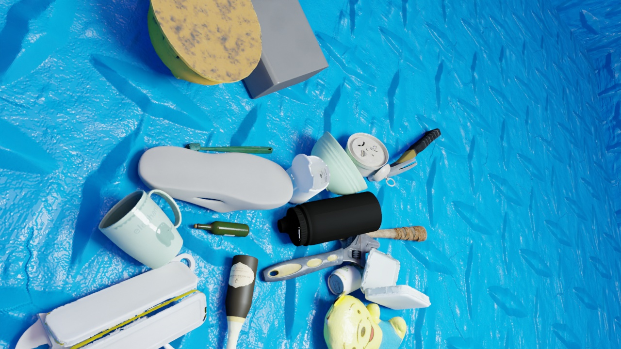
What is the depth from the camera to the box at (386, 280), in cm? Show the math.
Edges: (364, 297), (428, 297)
True span across the view ~ 13.8 cm
Span in the image = 428 - 364 = 64 px
Focal length ~ 450 px
Distance = focal length * true span / span in the image = 450 * 13.8 / 64 = 97.0 cm
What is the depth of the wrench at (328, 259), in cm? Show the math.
Edges: (266, 281), (378, 242)
True span across the view ~ 23.7 cm
Span in the image = sqrt((378 - 266)**2 + (281 - 242)**2) = 119 px
Distance = focal length * true span / span in the image = 450 * 23.7 / 119 = 89.6 cm
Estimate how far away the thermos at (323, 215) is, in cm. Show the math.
Edges: (278, 229), (381, 208)
True span across the view ~ 21.1 cm
Span in the image = sqrt((381 - 278)**2 + (229 - 208)**2) = 105 px
Distance = focal length * true span / span in the image = 450 * 21.1 / 105 = 90.4 cm
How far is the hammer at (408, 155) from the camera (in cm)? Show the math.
Edges: (371, 181), (439, 129)
True span across the view ~ 22.7 cm
Span in the image = sqrt((439 - 371)**2 + (181 - 129)**2) = 86 px
Distance = focal length * true span / span in the image = 450 * 22.7 / 86 = 118.8 cm
